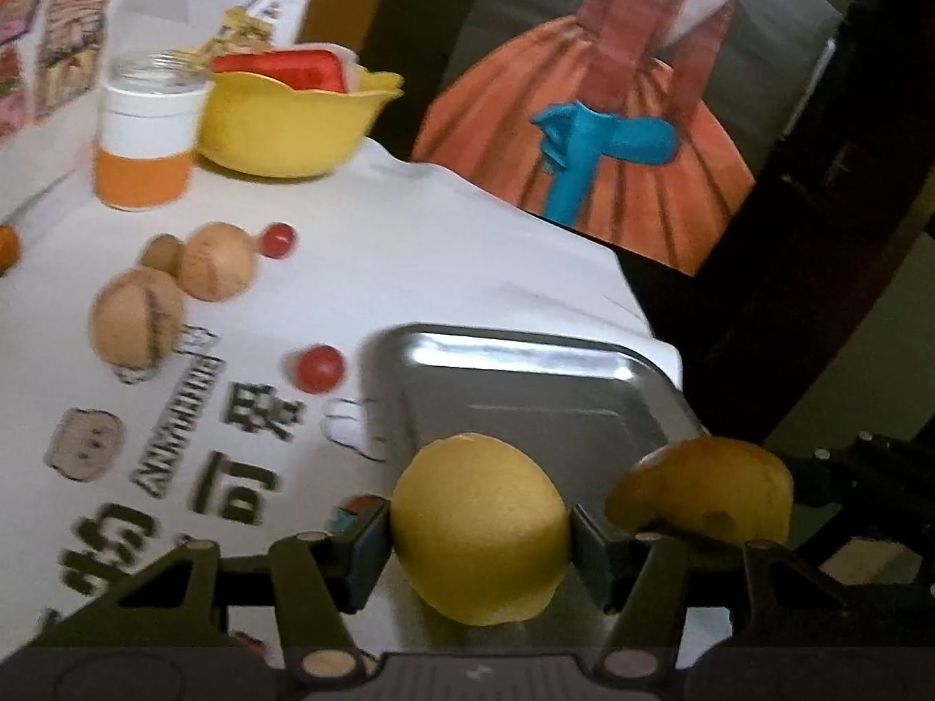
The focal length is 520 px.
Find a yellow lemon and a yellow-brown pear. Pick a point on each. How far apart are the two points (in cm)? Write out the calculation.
Yellow lemon: pixel (475, 525), depth ≈ 13.5 cm
Yellow-brown pear: pixel (704, 491), depth ≈ 15.7 cm
Difference across the image ≈ 7.6 cm
Depth difference = 15.7 - 13.5 = 2.2 cm
Total distance = sqrt(difference across the image^2 + depth difference^2) = sqrt(7.6^2 + 2.2^2) = 7.9 cm
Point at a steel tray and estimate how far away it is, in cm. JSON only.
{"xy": [544, 386], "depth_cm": 31.1}
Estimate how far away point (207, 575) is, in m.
0.080
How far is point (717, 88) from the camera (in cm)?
69.3
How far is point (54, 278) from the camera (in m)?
0.216
